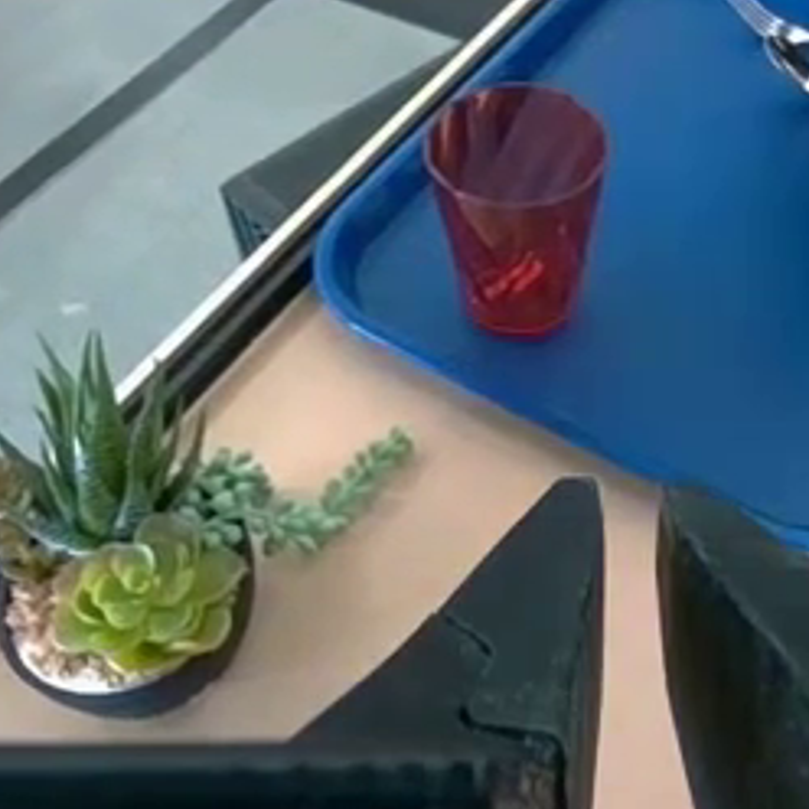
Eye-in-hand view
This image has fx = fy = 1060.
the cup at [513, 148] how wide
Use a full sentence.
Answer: The cup at [513, 148] is roughly 7.5cm across.
